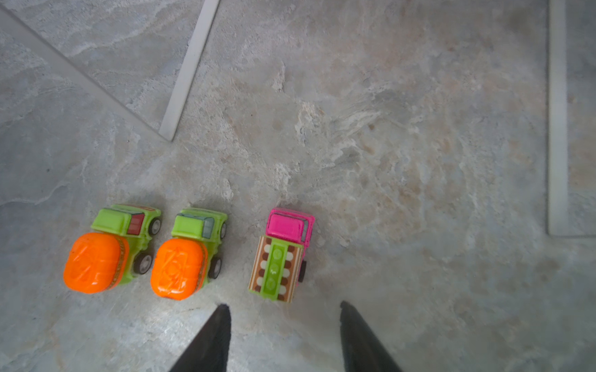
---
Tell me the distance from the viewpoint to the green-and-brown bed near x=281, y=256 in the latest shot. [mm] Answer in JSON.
{"result_mm": 122}
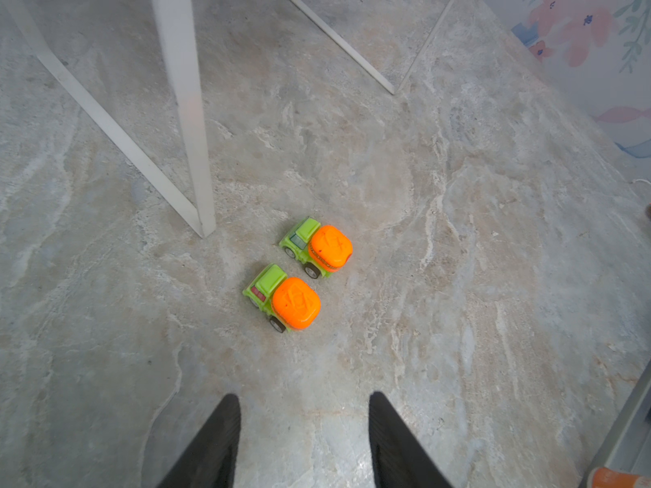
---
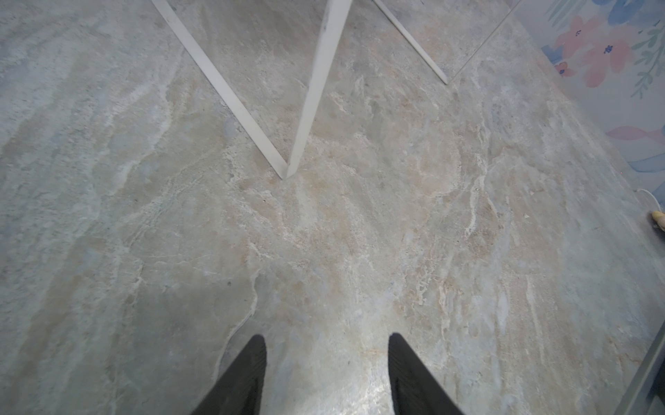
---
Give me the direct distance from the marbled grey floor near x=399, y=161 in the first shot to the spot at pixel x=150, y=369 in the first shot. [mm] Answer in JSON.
{"result_mm": 212}
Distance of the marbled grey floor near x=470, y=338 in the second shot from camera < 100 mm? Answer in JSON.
{"result": false}
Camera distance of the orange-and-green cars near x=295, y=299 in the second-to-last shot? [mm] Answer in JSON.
{"result_mm": 170}
